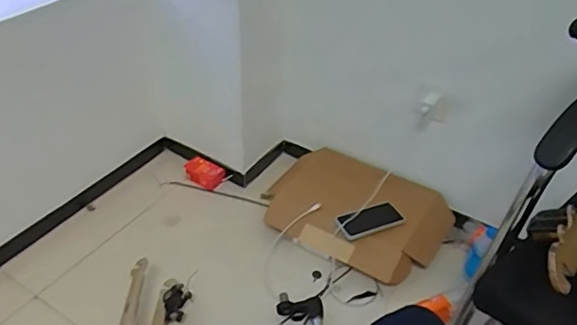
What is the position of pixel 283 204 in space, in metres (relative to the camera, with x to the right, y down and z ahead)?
(-0.012, 0.110, 1.372)

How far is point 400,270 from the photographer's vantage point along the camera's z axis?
1256 mm

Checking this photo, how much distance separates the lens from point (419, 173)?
1.368 meters

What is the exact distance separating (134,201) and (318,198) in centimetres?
52.1

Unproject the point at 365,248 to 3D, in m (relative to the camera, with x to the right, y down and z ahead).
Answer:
(0.186, 0.207, 1.273)

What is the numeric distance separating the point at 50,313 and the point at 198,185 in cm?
50.8

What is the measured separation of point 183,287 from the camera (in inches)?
46.02

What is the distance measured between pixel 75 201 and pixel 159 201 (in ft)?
0.720

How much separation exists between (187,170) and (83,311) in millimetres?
479

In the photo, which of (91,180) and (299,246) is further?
(91,180)

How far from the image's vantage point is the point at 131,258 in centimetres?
131.8

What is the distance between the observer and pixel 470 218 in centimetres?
137.3

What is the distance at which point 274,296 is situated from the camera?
1.212m

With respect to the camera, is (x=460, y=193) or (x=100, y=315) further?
(x=460, y=193)

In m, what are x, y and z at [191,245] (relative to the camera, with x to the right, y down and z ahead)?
(-0.247, 0.211, 1.337)

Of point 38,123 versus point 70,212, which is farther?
point 70,212

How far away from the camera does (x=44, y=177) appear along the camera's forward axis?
132.4 centimetres

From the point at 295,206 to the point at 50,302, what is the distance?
627mm

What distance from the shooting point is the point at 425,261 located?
1.287 metres

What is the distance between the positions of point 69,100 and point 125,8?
27.0 cm

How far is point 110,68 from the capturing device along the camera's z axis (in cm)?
138.7

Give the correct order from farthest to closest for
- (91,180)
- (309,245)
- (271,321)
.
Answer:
(91,180)
(309,245)
(271,321)

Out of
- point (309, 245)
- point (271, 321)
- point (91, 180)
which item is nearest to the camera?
point (271, 321)
